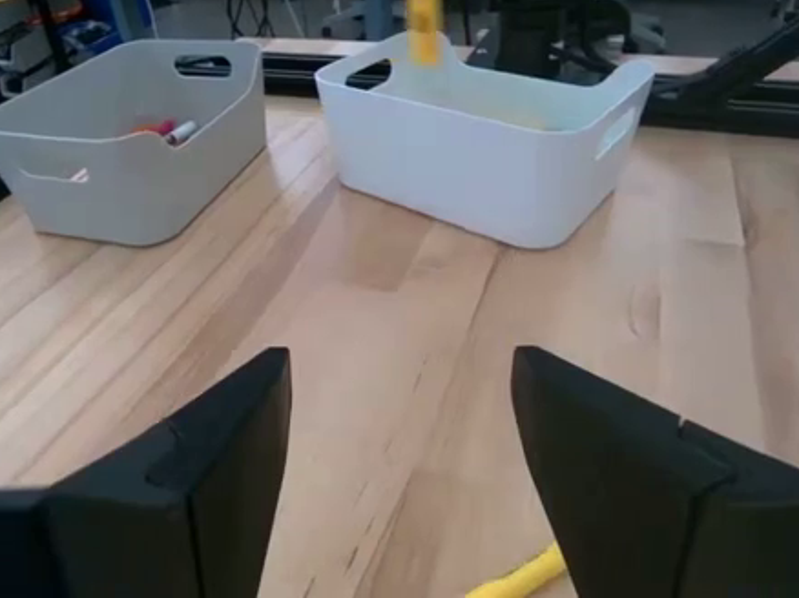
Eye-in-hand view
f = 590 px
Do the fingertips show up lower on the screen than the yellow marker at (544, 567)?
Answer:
No.
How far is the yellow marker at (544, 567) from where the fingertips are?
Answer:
Roughly 0.142 m.
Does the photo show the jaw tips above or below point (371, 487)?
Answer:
Above.
